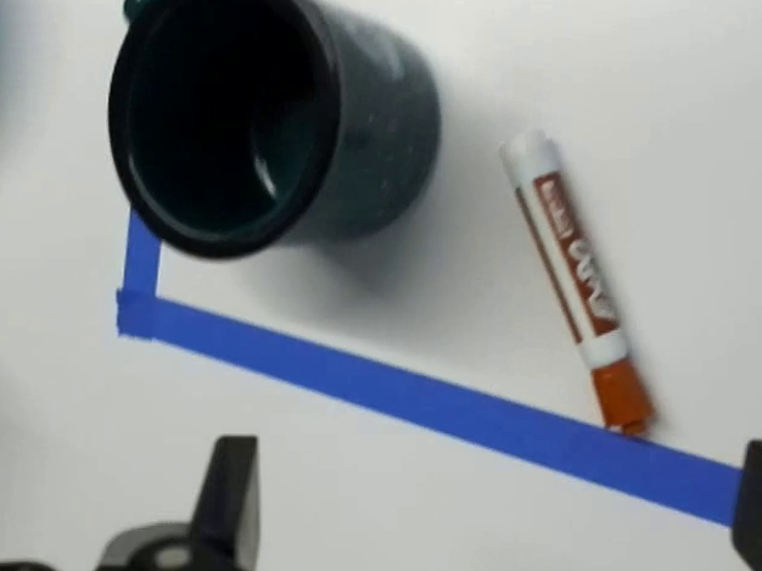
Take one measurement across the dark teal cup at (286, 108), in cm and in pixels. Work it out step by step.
Real span ≈ 13.0 cm
Edges: (108, 108), (438, 108)
Apparent span = 438 − 108 = 330 px
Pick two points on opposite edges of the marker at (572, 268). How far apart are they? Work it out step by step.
Real span ≈ 12.5 cm
Edges: (521, 134), (637, 435)
Apparent span = √((637 − 521)² + (435 − 134)²) = 323 px
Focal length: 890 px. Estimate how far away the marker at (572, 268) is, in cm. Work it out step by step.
Depth = focal length × real span ÷ apparent span = 890 × 12.5 ÷ 323 = 34.4 cm
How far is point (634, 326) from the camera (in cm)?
34.7
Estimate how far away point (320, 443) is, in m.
0.434
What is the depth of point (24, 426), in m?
0.547
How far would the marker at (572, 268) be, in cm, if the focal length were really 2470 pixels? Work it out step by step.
Depth = focal length × real span ÷ apparent span = 2470 × 12.5 ÷ 323 = 95.6 cm
